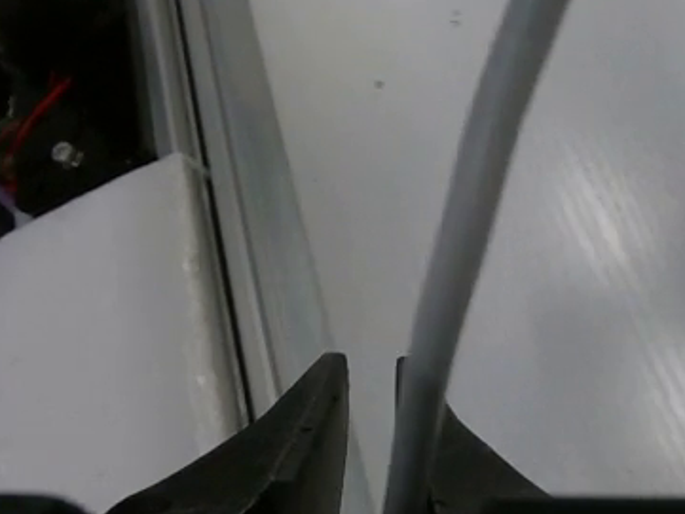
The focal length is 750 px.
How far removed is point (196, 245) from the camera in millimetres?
301

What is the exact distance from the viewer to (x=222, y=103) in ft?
1.147

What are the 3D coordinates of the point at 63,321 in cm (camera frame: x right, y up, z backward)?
(-11.4, -2.7, -31.2)

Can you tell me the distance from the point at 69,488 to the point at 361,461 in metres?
0.114

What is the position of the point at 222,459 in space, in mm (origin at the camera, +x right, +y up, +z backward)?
(-14, -25, -91)

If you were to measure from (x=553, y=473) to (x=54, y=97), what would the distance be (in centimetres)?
28.6

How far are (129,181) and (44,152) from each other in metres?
0.058

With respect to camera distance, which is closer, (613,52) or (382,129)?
(613,52)

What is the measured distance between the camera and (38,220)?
0.342 meters

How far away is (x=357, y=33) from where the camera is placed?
1.046ft

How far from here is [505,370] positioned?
23.3 centimetres

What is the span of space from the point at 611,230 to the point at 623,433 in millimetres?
66

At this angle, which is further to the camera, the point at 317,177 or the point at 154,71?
the point at 154,71

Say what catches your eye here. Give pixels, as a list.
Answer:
- cable (505, 112)

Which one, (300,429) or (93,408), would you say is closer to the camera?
(300,429)

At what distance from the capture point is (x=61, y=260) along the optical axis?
32.7 cm

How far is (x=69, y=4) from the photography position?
0.354 meters

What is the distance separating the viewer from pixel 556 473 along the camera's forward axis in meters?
0.214
